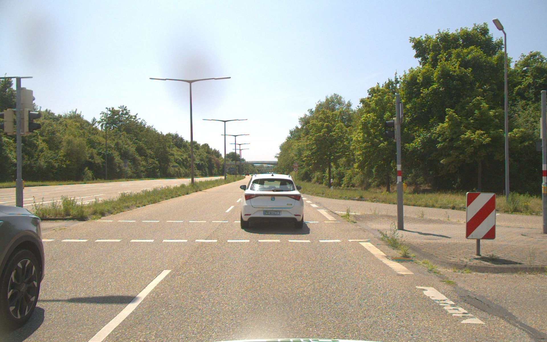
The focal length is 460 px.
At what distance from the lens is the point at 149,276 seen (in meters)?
6.71

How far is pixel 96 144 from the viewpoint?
73481 millimetres

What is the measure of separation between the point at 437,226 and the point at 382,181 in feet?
89.9

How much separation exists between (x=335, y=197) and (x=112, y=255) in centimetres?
2009

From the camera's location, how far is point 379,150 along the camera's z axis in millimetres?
34001

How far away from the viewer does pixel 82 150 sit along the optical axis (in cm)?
6184

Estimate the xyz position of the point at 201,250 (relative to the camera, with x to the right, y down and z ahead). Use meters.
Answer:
(-1.49, 1.51, 8.90)

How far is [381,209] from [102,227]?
11.0 metres

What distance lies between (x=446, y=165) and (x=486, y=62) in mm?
6909

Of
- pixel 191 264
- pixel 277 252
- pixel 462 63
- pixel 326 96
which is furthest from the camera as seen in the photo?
pixel 326 96

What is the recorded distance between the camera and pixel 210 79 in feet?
128

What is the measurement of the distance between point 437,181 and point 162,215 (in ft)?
79.2

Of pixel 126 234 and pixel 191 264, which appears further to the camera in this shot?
pixel 126 234

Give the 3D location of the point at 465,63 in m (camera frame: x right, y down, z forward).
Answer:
(12.40, -6.58, 30.40)

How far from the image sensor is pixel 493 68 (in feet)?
99.8

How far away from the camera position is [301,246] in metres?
9.61

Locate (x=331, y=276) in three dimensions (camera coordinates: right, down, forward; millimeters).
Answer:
(796, 1535, 6844)

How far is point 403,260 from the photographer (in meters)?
8.15

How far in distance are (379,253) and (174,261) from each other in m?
3.82

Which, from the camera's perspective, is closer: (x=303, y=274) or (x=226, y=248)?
(x=303, y=274)

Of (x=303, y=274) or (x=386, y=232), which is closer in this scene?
(x=303, y=274)

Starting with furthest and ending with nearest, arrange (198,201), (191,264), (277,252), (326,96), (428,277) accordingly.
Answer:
(326,96) > (198,201) > (277,252) > (191,264) > (428,277)

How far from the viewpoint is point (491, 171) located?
32.1 m
